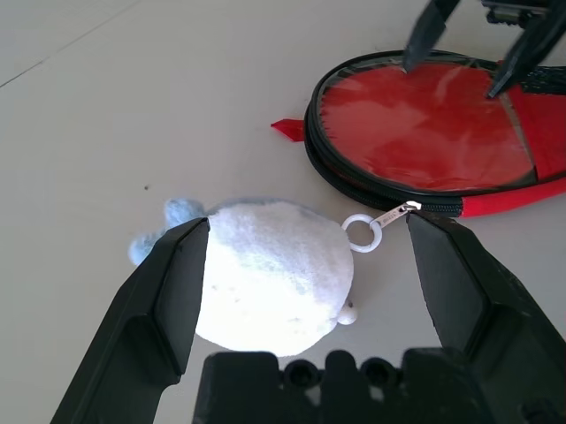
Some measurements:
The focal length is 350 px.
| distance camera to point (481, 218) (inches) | 9 |
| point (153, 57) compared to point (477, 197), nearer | point (477, 197) |
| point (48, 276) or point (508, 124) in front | point (48, 276) |
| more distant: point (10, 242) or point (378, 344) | point (10, 242) |
